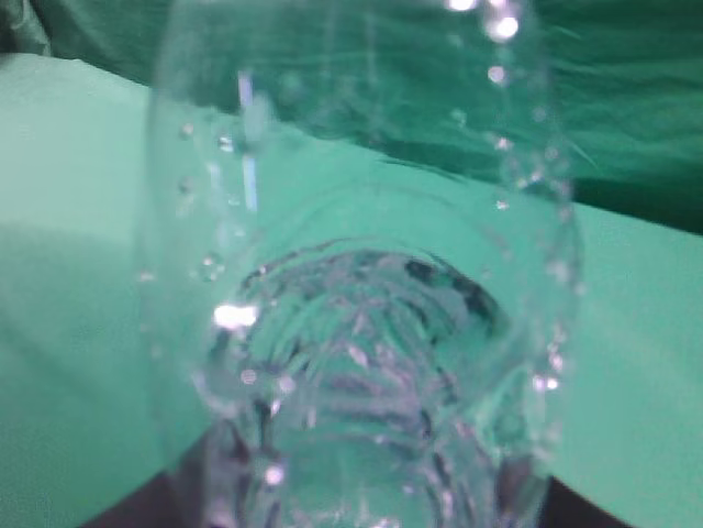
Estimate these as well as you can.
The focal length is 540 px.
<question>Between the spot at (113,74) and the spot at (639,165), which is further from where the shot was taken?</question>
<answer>The spot at (113,74), by depth.</answer>
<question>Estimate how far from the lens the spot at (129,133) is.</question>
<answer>52.8 cm or so.</answer>
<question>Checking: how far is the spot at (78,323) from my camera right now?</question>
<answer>About 31.2 cm from the camera.</answer>
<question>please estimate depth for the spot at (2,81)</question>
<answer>Around 63.6 cm.</answer>
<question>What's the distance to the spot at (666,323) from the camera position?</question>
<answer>Its depth is about 31.3 cm.</answer>
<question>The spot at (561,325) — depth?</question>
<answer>The depth is 31.0 cm.</answer>
